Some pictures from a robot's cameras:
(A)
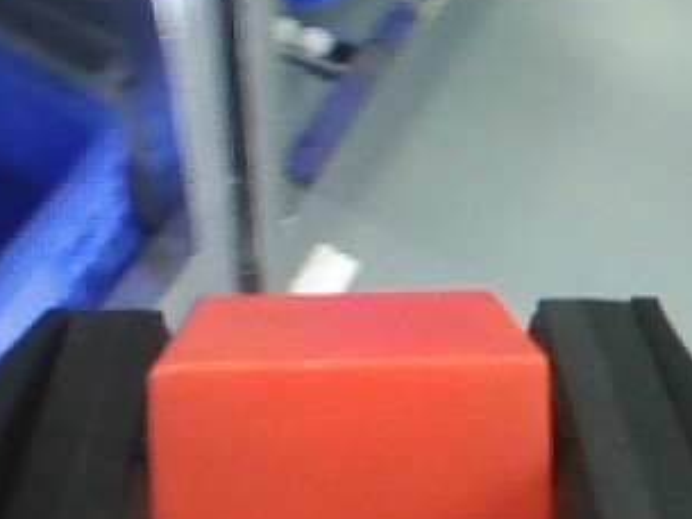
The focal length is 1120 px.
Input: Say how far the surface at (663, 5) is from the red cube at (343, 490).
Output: ~1.39m
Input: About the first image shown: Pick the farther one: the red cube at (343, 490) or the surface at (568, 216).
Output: The surface at (568, 216)
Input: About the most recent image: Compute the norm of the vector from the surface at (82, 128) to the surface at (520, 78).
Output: ~0.72m
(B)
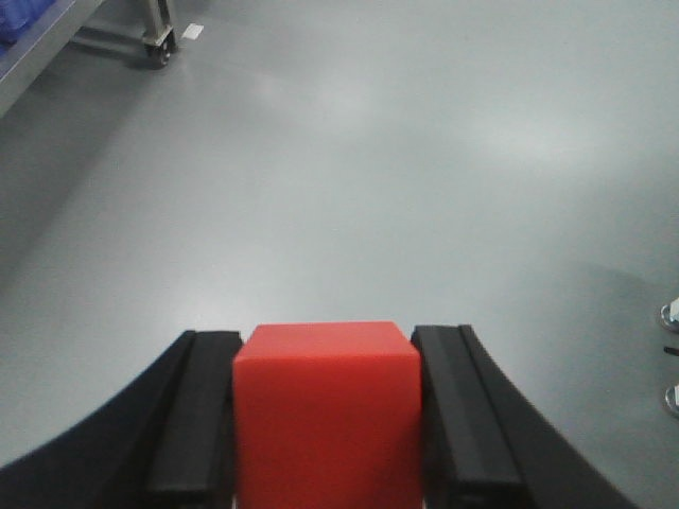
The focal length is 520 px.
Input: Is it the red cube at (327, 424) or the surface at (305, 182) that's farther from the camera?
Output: The surface at (305, 182)
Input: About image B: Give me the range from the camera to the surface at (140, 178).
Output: ~1.33m
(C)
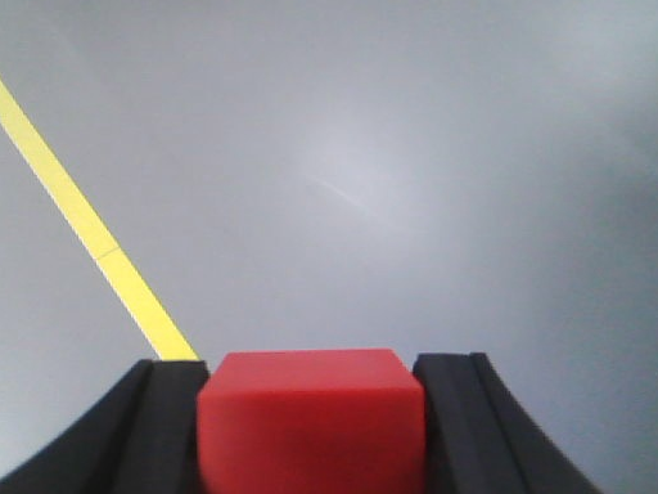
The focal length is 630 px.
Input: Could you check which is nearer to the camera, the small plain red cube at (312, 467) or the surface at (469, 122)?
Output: The small plain red cube at (312, 467)
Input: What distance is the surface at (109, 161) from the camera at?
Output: ~1.34m
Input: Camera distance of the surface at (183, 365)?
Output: ~0.11m
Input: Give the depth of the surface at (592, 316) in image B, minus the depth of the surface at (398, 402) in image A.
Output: 1.12m
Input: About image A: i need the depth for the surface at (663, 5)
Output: ~1.39m
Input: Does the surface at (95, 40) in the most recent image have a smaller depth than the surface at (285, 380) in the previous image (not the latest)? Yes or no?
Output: No
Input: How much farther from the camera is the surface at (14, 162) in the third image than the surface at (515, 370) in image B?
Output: 0.20m
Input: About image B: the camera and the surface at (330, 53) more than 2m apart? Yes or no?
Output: No
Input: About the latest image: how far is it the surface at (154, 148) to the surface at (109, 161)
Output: ~0.10m
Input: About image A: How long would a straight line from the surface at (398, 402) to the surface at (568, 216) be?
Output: ~1.18m
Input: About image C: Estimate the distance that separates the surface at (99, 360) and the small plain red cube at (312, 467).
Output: ~1.10m
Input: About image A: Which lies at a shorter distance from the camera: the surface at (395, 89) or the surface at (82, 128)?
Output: The surface at (82, 128)
